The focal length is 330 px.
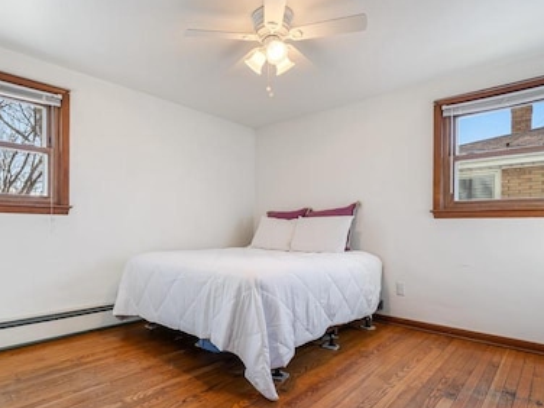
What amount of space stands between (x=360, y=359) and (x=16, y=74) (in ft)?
11.0

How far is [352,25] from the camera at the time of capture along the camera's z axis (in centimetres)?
200

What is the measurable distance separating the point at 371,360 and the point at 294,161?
7.98ft

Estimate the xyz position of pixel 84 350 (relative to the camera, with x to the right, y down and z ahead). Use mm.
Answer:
(-1408, 1099, 2202)

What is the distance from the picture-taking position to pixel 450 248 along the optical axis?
10.3ft

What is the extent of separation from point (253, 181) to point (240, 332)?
9.38ft

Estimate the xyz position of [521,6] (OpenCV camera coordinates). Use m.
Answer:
(1.43, -1.15, 2.32)

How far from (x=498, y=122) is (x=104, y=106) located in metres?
3.39

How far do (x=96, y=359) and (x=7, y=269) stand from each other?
975mm

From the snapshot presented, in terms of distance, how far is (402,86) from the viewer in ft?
11.2

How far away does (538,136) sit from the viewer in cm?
297

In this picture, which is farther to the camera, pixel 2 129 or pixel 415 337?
pixel 415 337

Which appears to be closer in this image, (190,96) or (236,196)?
(190,96)

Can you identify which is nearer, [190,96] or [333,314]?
[333,314]

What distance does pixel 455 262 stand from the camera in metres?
3.12

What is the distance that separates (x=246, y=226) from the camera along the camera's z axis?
439 centimetres

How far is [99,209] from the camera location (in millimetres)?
2781

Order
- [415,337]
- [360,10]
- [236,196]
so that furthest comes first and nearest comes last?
1. [236,196]
2. [415,337]
3. [360,10]

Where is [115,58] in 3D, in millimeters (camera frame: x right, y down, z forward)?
(-1276, -1151, 2540)

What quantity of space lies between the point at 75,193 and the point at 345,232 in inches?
97.3

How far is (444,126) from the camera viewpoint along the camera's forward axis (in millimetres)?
3284

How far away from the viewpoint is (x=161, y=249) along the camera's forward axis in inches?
129

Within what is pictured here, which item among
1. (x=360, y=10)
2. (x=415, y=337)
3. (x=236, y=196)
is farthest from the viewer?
(x=236, y=196)
